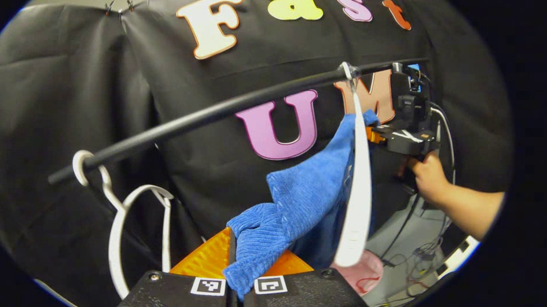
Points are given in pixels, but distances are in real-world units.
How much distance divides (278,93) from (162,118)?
0.55 m

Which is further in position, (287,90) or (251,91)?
(251,91)

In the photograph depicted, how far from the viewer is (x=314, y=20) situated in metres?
0.53

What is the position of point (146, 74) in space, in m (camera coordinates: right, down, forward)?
(-0.435, -0.321, 0.479)

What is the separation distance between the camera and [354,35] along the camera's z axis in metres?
0.58

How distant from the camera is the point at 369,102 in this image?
0.69 meters

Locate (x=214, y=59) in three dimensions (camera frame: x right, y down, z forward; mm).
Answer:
(-188, -368, 533)

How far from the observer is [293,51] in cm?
56.7

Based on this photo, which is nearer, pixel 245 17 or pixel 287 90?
pixel 287 90

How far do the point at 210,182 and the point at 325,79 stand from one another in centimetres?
61.4

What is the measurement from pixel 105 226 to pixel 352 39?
1152 mm

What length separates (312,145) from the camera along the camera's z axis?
726 mm

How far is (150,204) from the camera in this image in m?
0.47

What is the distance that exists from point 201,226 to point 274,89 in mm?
804

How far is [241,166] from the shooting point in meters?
0.69

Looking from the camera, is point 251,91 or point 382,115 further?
point 382,115

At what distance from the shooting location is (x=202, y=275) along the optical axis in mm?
67
